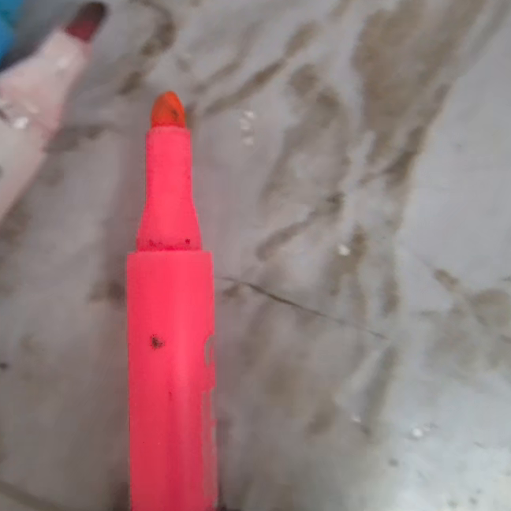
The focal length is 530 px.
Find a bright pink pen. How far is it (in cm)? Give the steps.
Position in the image: (171, 293)
Edge pixels: (129, 395), (212, 393)
Apparent size = √((212 - 129)² + (395 - 393)²) = 83 px
Real size ≈ 1.3 cm
Distance from the camera = focal length × real size / apparent size = 530 × 1.3 / 83 = 8.3 cm
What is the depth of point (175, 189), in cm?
8.8
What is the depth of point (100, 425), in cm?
9.7
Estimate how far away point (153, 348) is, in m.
0.085
